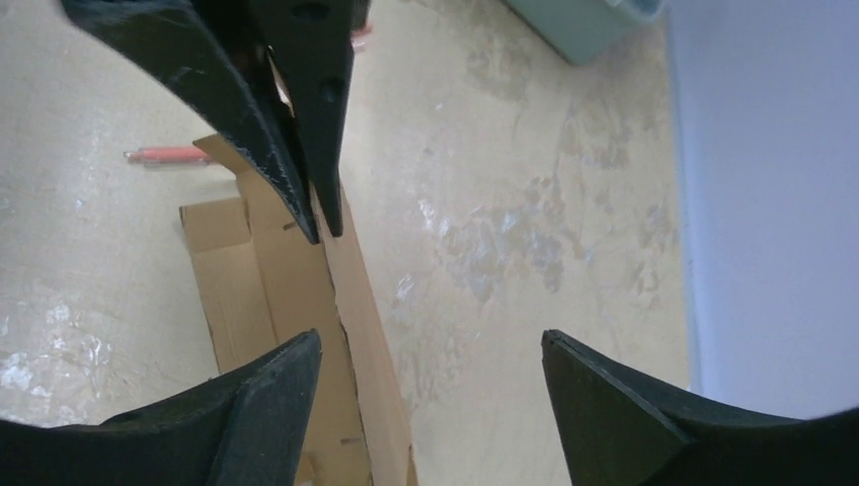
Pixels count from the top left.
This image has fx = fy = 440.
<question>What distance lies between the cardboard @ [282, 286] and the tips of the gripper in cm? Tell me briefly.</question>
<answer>Approximately 25.1 cm.</answer>
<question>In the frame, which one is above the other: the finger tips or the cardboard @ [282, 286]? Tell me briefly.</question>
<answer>In the frame, the cardboard @ [282, 286] is above the finger tips.</answer>
